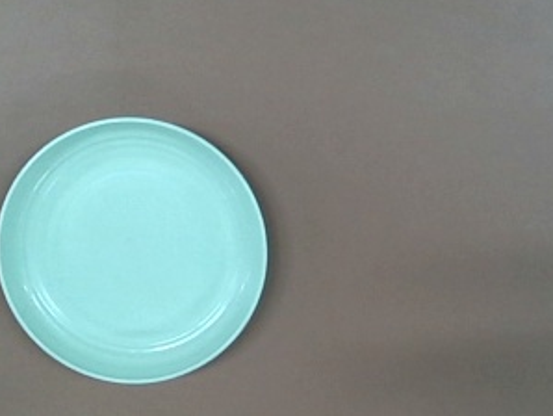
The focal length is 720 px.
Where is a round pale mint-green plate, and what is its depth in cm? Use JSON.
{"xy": [130, 231], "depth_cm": 54.2}
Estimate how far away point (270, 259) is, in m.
0.550
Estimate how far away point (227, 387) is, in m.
0.569
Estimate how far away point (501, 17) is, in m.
0.517
